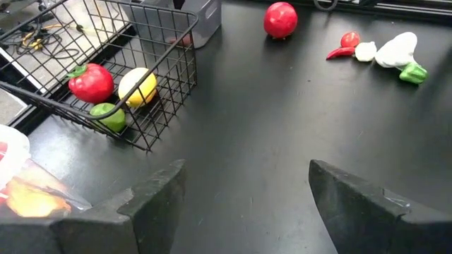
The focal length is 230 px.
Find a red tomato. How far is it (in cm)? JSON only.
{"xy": [92, 87], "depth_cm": 38.2}
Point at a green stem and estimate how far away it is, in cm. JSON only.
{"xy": [80, 69], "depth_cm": 38.8}
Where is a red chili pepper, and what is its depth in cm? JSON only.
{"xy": [342, 51], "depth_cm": 43.6}
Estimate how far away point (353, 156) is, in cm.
32.1
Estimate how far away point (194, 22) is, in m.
0.337
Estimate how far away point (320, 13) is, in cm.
54.0
